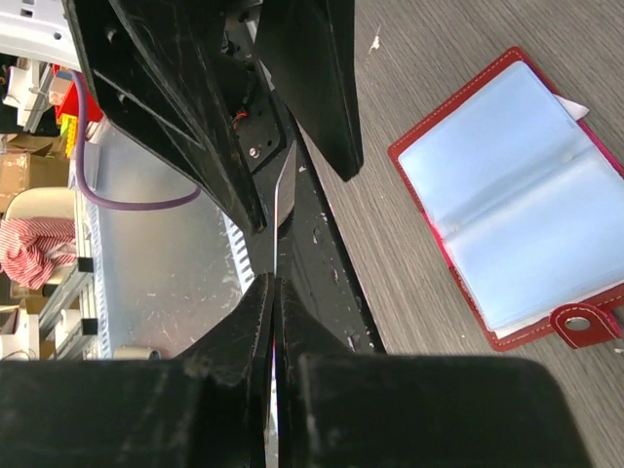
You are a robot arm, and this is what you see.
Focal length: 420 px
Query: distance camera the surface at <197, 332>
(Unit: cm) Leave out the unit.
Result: 47.1
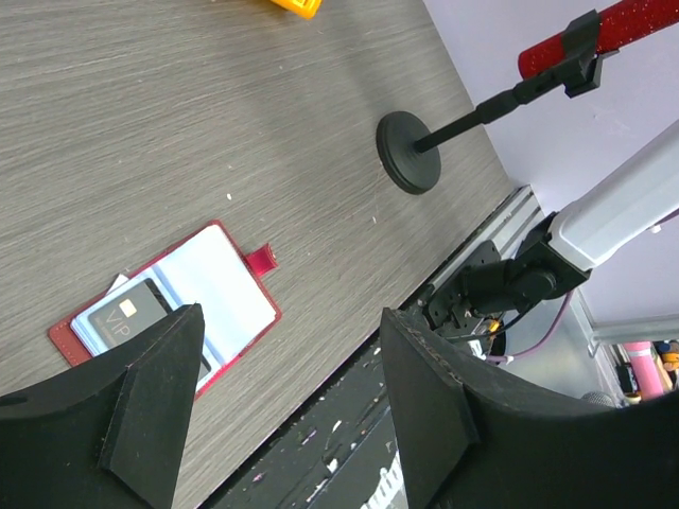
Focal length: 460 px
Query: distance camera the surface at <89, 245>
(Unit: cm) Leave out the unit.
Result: 31.1
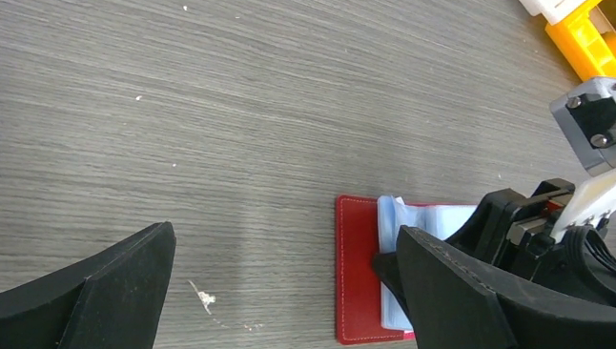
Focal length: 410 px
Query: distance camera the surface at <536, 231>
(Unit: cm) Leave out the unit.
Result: 19.2
